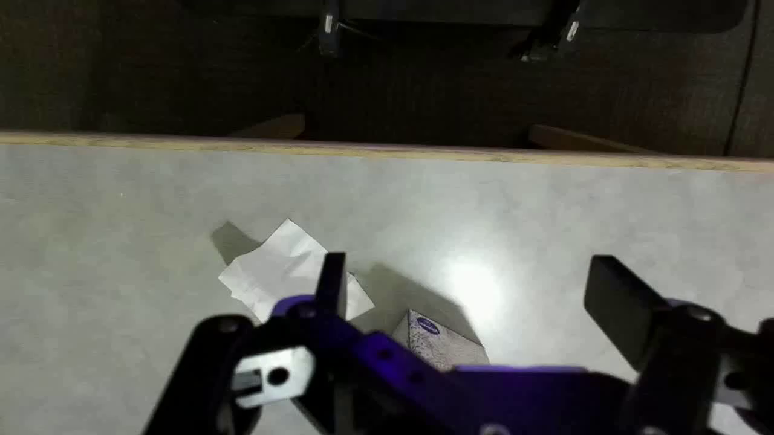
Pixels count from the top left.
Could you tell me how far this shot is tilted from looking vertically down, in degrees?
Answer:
18
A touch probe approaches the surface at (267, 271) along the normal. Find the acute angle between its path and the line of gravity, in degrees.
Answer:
75
